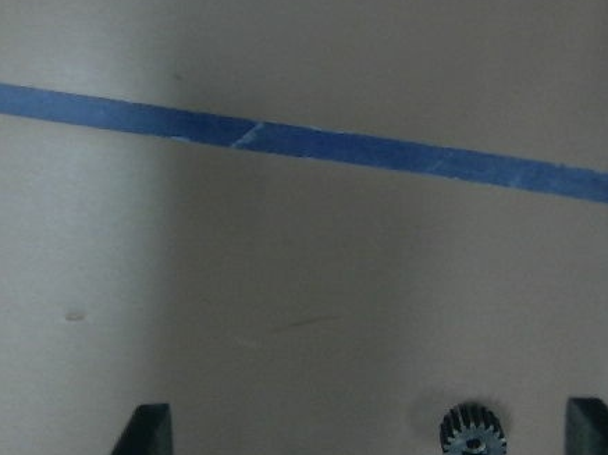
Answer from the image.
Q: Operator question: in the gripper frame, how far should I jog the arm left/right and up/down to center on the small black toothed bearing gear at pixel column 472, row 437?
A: 1.6 in to the right, then 1.4 in down.
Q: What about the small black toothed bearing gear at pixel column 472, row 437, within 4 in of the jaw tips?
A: Yes.
